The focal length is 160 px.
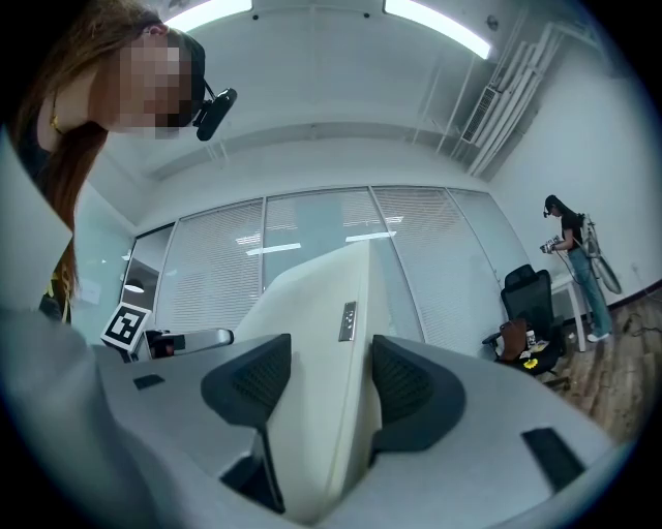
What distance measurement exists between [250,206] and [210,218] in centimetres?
47.6

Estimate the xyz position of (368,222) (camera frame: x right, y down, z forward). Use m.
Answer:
(0.336, -0.359, 1.358)

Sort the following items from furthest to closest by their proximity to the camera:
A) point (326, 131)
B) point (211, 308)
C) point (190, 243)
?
1. point (326, 131)
2. point (190, 243)
3. point (211, 308)

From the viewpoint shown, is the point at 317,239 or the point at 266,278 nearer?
the point at 266,278

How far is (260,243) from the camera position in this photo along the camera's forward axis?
1.240 metres

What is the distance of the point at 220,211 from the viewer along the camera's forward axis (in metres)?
1.416

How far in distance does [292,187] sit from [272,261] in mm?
854

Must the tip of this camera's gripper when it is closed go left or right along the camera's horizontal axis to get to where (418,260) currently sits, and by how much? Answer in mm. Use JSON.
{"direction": "right", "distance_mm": 731}

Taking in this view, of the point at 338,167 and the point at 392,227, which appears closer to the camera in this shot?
the point at 392,227

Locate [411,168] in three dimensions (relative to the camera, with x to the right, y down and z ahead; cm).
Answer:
(104.6, -122.9, 173.6)

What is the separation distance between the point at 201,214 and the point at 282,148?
4.683 ft

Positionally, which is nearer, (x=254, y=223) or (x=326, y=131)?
(x=254, y=223)

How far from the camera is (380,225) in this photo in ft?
4.411

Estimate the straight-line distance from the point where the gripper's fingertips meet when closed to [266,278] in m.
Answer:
1.120

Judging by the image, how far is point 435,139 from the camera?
6.452 feet

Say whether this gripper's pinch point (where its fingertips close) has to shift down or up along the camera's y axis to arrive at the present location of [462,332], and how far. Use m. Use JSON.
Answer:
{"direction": "down", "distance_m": 0.494}

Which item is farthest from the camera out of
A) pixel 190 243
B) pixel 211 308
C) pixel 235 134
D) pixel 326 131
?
pixel 326 131

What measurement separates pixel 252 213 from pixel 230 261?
0.531m

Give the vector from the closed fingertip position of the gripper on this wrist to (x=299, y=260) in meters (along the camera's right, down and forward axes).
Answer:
(-0.239, -0.065, 1.077)

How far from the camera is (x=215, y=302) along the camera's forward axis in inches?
39.96

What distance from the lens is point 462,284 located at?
43.62 inches

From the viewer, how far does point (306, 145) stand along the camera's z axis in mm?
1920

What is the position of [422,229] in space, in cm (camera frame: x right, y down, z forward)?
(86.4, -30.9, 134.0)

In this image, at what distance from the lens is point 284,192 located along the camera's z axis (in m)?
1.478

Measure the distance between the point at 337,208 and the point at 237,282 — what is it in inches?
42.59

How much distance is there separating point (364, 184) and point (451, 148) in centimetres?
218.6

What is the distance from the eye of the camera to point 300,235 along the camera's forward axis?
1286 millimetres
